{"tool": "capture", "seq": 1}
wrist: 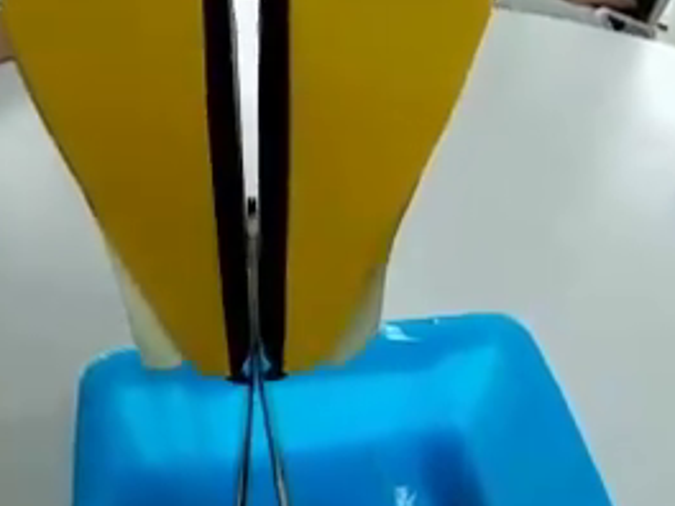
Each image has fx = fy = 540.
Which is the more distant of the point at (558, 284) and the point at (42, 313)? the point at (558, 284)
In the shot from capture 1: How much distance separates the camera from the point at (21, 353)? roughly 184 millimetres
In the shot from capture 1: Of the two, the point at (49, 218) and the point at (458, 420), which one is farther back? the point at (49, 218)
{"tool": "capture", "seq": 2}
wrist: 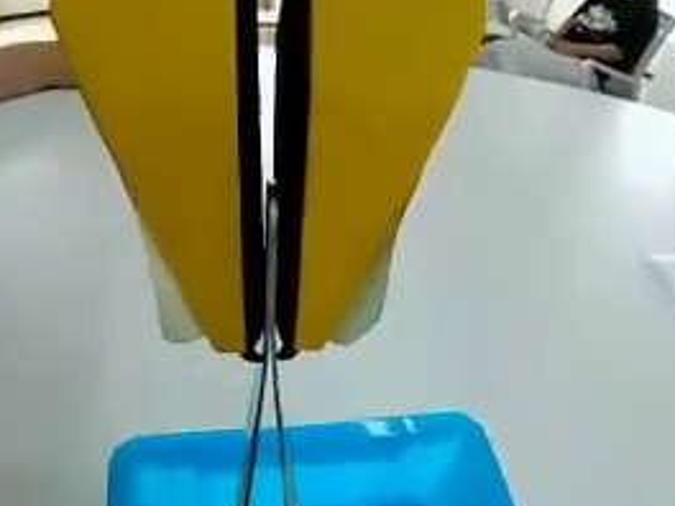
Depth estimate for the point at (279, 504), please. roughly 171 millimetres
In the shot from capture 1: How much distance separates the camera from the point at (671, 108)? roughly 488 millimetres
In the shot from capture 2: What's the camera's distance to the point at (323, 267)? roughly 62 millimetres
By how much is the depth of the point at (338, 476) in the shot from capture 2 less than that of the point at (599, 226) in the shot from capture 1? 119 millimetres
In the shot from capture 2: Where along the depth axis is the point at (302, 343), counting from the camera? roughly 65 millimetres
